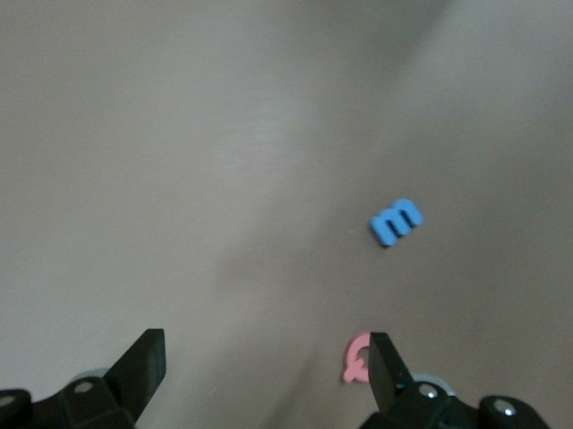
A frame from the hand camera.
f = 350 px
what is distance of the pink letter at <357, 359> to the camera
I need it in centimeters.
24.6 cm.

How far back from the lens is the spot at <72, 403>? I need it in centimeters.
10.2 cm.

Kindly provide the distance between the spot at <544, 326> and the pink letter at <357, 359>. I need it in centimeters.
16.0 cm.

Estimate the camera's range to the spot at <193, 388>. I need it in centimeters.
23.2 cm.

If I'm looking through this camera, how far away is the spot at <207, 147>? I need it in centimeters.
25.0 cm.

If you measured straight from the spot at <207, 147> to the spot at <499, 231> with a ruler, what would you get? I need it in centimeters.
24.0 cm.

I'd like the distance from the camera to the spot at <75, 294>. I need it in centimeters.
22.7 cm.

